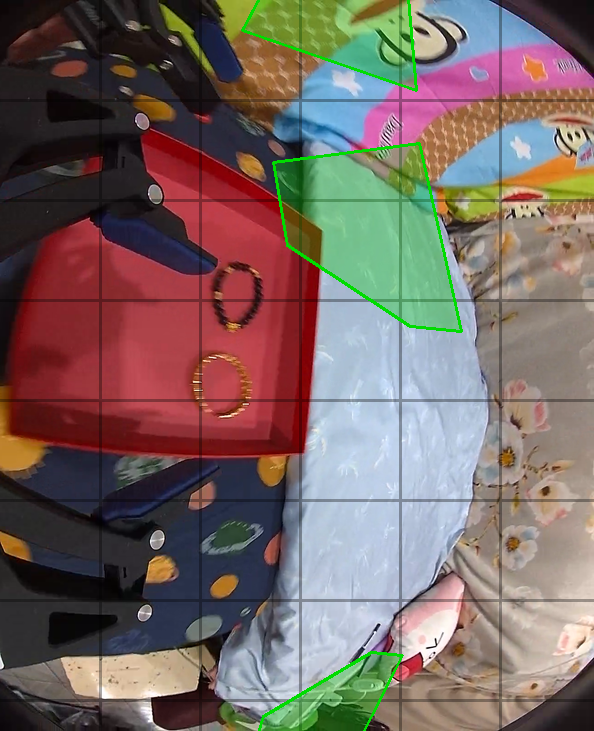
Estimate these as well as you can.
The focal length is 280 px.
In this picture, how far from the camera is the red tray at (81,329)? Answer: It's 167 millimetres away.
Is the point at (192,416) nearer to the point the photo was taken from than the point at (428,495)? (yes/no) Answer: yes
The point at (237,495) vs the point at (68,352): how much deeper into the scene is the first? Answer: Around 96 millimetres, I think.
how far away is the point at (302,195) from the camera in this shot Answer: It's 347 millimetres away.
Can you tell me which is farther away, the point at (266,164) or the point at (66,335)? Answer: The point at (266,164), it's more distant.
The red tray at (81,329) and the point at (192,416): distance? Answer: Around 117 millimetres.
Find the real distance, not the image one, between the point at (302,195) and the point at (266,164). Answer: Somewhere around 70 millimetres.
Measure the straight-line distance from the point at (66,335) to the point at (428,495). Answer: Around 727 millimetres, point to point.
